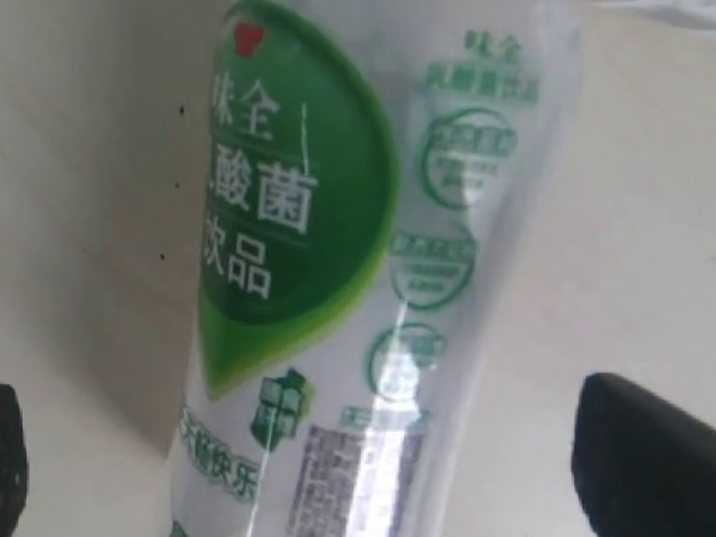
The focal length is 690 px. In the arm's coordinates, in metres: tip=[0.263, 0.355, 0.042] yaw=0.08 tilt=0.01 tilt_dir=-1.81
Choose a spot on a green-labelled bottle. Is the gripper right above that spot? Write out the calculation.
Green-labelled bottle: pixel (322, 279)
Going straight down, the gripper lands at: (300, 431)
Error right in the image ≈ 0.002 m
Error up in the image ≈ 0.030 m
Image right, in the arm's axes = (cos(yaw), sin(yaw)) = (cos(0.08), sin(0.08)) = (0.997, 0.080)
Image up, in the arm's axes = (-sin(yaw), cos(yaw)) = (-0.080, 0.997)
Move = error right * image right + error up * image up = 0.002 * (0.997, 0.080) + 0.030 * (-0.080, 0.997) = (0.000, 0.030) m
Target = tip + move = (0.263, 0.355) + (0.000, 0.030) = (0.263, 0.385) m
Length of the move = sqrt(0.000^2 + 0.030^2) = 0.030 m
Lined up (within 0.02 m)? 0.030 >= 0.02, so no
